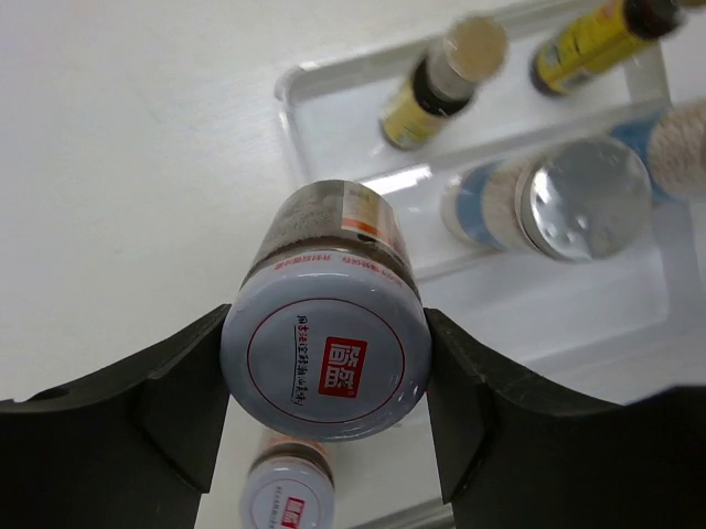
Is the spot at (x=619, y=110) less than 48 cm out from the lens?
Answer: yes
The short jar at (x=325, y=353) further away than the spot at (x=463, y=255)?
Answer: no
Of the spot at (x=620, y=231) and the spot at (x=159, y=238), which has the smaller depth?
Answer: Checking the spot at (x=620, y=231) against the spot at (x=159, y=238), the one with less depth is the spot at (x=620, y=231).
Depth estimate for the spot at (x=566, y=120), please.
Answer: The depth of the spot at (x=566, y=120) is 33.6 cm.
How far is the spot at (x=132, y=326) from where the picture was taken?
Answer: The photo places the spot at (x=132, y=326) at a depth of 35.3 cm.
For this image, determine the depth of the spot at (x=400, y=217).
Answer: The spot at (x=400, y=217) sits 34.1 cm from the camera.
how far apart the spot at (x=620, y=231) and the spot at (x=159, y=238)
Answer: The real-world distance between the spot at (x=620, y=231) and the spot at (x=159, y=238) is approximately 31.3 cm.
